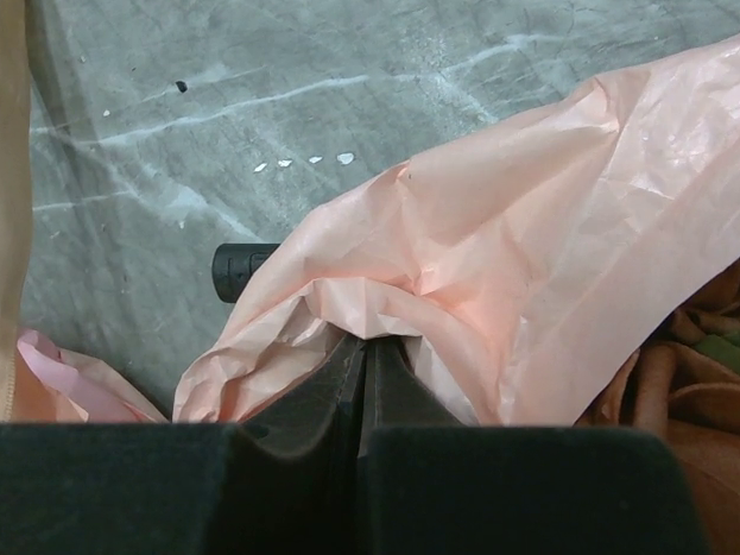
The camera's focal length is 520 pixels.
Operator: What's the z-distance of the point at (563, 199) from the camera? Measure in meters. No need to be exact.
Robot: 0.11 meters
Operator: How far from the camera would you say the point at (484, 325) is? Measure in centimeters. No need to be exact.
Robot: 12 centimeters
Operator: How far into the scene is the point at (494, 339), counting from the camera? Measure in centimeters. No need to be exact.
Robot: 12 centimeters
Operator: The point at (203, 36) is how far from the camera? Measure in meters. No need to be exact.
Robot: 0.17 meters
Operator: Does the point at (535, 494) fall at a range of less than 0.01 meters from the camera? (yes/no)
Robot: no
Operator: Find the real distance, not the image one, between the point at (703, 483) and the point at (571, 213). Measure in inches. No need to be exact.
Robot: 2 inches
